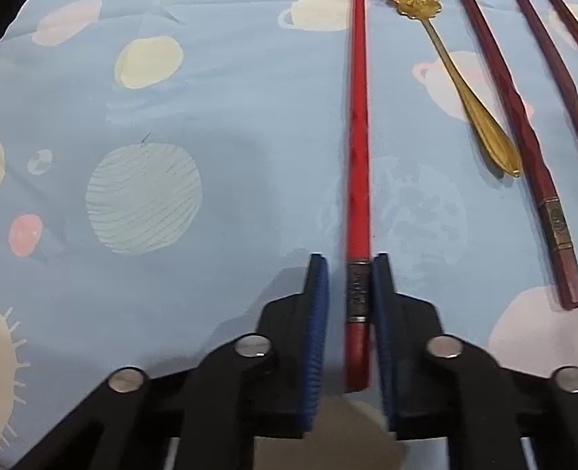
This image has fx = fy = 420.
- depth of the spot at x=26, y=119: 0.173 meters
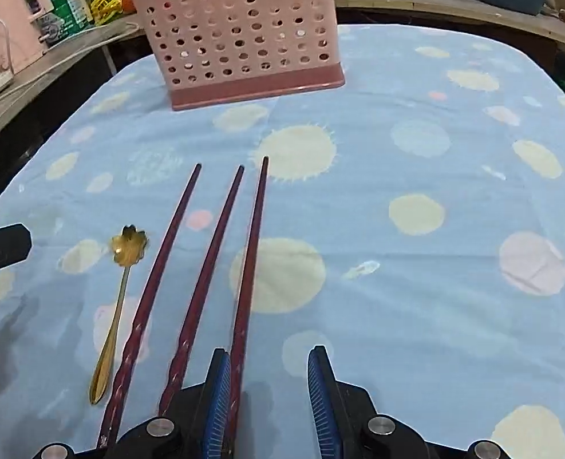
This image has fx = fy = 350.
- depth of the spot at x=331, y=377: 0.096 meters
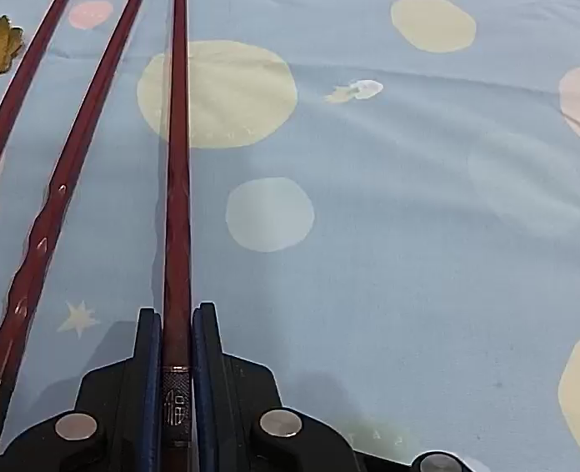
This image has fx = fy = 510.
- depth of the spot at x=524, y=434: 0.119 meters
